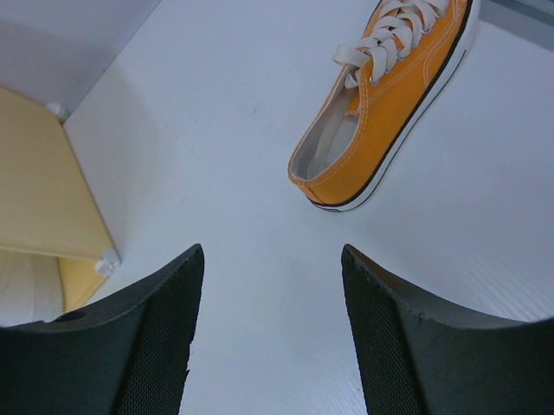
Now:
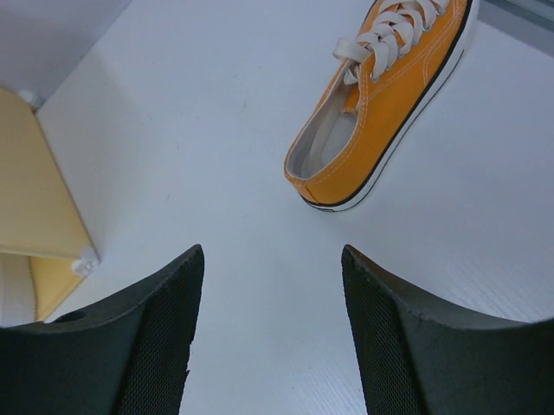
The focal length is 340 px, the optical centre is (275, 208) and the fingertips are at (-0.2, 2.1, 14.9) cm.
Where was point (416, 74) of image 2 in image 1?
[417, 76]
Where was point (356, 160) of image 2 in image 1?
[358, 161]
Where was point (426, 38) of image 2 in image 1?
[426, 41]
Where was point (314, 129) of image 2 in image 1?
[319, 131]
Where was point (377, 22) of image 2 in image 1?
[377, 27]
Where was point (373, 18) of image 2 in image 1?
[374, 23]
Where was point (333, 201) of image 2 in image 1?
[337, 202]
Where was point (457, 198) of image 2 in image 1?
[461, 197]
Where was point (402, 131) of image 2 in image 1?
[405, 132]
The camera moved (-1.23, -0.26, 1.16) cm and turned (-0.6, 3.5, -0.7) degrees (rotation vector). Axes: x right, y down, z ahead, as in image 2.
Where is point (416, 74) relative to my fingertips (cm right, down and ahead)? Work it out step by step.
Match in image 1: (417, 76)
Lens distortion: small
Without the rotation = (417, 76) rotated by (0.6, -3.5, 0.7) degrees = (395, 77)
Disparity in x = 395 - 416 = -21 px
Pixels from centre = 395 - 275 = 120 px
Depth = (focal length * move right - pixels from centre * move ahead) / disparity = (340 * (-1.23) - 120 * 1.16) / (-21) = (-418.2 - 139.2) / (-21) = -557.4 / (-21) = 26.5 cm
Right of the camera = (x - centre x) * depth / focal length = (416 - 275) * 26.5 / 340 = 11.0 cm
Down from the camera = (y - centre y) * depth / focal length = (74 - 208) * 26.5 / 340 = -10.4 cm
From the fingertips = (right, down, depth) - fingertips = (11.0, -10.4, 26.5) - (-0.2, 2.1, 14.9) = (11.2, -12.5, 11.6) cm
Between the fingers? no
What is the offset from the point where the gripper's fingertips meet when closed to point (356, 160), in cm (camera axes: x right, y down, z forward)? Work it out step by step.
Match in image 1: (358, 161)
Lens distortion: small
Without the rotation = (358, 161) rotated by (0.6, -3.5, 0.7) degrees = (337, 159)
Disparity in x = 337 - 356 = -19 px
Pixels from centre = 337 - 275 = 62 px
Depth = (focal length * move right - pixels from centre * move ahead) / disparity = (340 * (-1.23) - 62 * 1.16) / (-19) = (-418.2 - 71.92) / (-19) = -490.12 / (-19) = 25.8 cm
Right of the camera = (x - centre x) * depth / focal length = (356 - 275) * 25.8 / 340 = 6.1 cm
Down from the camera = (y - centre y) * depth / focal length = (160 - 208) * 25.8 / 340 = -3.6 cm
From the fingertips = (right, down, depth) - fingertips = (6.1, -3.6, 25.8) - (-0.2, 2.1, 14.9) = (6.3, -5.7, 10.9) cm
Between the fingers? no
